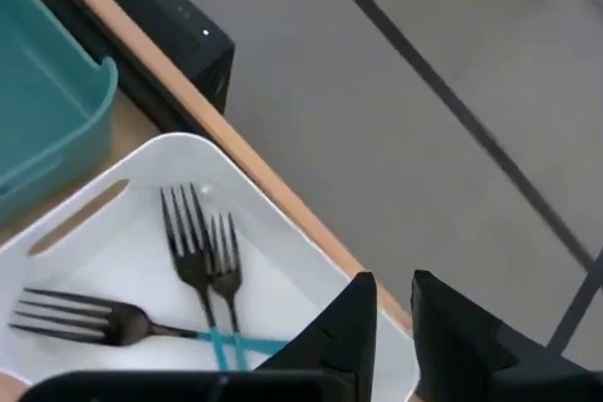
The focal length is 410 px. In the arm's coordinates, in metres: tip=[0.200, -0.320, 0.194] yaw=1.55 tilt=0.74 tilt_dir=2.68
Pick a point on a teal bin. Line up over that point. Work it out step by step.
Teal bin: at (39, 90)
Going straight down, the gripper lands at: (273, 319)
Gap right in the picture ≈ -0.161 m
Gap up in the picture ≈ 0.140 m
Picture right, in the arm's axes = (cos(yaw), sin(yaw)) = (cos(1.55), sin(1.55)) = (0.021, 1.000)
Picture up, in the arm's axes = (-sin(yaw), cos(yaw)) = (-1.000, 0.021)
Move = gap right × picture right + gap up × picture up = -0.161 × (0.021, 1.000) + 0.140 × (-1.000, 0.021) = (-0.143, -0.158) m
New position = tip + move = (0.200, -0.320) + (-0.143, -0.158) = (0.057, -0.478) m
Length of the move = √((-0.143)² + (-0.158)²) = 0.213 m
Lined up already (within 0.02 m)? 0.213 ≥ 0.02, so no
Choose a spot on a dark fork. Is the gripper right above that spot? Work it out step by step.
Dark fork: at (191, 256)
Going straight down, the gripper lands at: (273, 319)
Gap right in the picture ≈ -0.058 m
Gap up in the picture ≈ 0.039 m
Picture right, in the arm's axes = (cos(yaw), sin(yaw)) = (cos(1.55), sin(1.55)) = (0.021, 1.000)
Picture up, in the arm's axes = (-sin(yaw), cos(yaw)) = (-1.000, 0.021)
Move = gap right × picture right + gap up × picture up = -0.058 × (0.021, 1.000) + 0.039 × (-1.000, 0.021) = (-0.040, -0.057) m
New position = tip + move = (0.200, -0.320) + (-0.040, -0.057) = (0.160, -0.377) m
Length of the move = √((-0.040)² + (-0.057)²) = 0.070 m
Lined up (within 0.02 m)? 0.070 ≥ 0.02, so no
